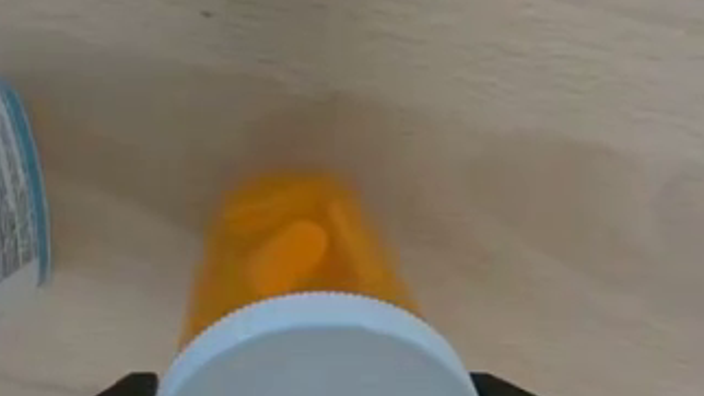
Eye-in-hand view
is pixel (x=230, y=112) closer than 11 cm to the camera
no
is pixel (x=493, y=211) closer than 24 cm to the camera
yes
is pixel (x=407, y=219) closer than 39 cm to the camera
yes
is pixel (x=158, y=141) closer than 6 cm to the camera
no
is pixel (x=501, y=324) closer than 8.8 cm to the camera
no
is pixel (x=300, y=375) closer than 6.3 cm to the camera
no
